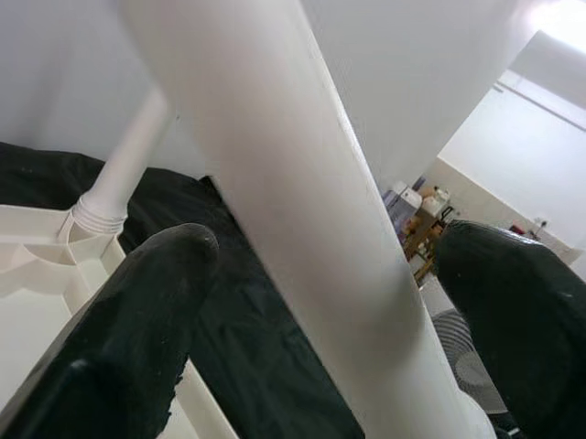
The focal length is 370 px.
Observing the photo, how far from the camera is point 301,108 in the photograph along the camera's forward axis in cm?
7.6

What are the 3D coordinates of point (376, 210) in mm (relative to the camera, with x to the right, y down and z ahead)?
(19, -2, 87)

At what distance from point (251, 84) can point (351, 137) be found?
1.00 inches

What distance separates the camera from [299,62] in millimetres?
76

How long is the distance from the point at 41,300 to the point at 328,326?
1.155 ft

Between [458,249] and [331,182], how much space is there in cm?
3.4

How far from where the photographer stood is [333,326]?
0.292 ft

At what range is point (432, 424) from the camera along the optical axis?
100mm

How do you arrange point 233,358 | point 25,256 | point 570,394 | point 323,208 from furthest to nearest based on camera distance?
point 233,358, point 25,256, point 323,208, point 570,394

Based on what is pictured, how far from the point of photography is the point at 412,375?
0.310 ft

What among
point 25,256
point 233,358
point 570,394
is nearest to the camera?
point 570,394

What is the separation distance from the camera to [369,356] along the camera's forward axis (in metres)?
0.091

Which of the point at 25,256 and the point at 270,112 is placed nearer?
the point at 270,112

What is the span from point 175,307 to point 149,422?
19mm

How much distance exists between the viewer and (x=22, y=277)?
34.0 centimetres

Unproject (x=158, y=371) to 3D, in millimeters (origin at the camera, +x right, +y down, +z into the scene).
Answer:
(-24, 27, 64)

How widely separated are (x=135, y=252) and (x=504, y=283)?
7.5 cm

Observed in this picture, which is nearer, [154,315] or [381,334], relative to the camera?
[154,315]

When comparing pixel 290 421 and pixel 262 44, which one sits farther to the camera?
pixel 290 421

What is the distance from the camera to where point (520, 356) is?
0.068 meters

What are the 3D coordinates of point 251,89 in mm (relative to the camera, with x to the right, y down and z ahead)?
(-9, -26, 74)

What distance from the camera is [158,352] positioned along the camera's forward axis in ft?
0.211
